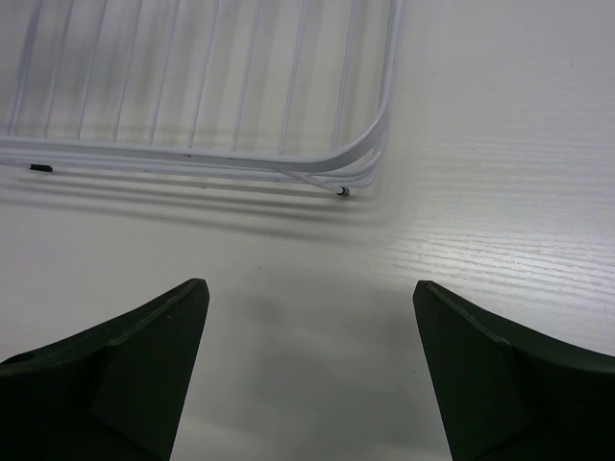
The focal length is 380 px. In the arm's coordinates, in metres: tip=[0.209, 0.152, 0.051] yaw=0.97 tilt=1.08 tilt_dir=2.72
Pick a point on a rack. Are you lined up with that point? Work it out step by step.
Rack: pixel (129, 85)
Spot straight below the gripper: (345, 295)
Offset right in the picture: about -0.157 m
Offset up in the picture: about 0.155 m
Picture right, in the arm's axes = (cos(yaw), sin(yaw)) = (cos(0.97), sin(0.97)) = (0.565, 0.825)
Picture up, in the arm's axes = (-sin(yaw), cos(yaw)) = (-0.825, 0.565)
Move = offset right * picture right + offset up * picture up = -0.157 * (0.565, 0.825) + 0.155 * (-0.825, 0.565) = (-0.217, -0.042) m
Goal = tip + move = (0.209, 0.152) + (-0.217, -0.042) = (-0.008, 0.110) m
Distance to move = sqrt((-0.217)^2 + (-0.042)^2) = 0.221 m
Lined up (within 0.02 m)? 0.221 >= 0.02, so no
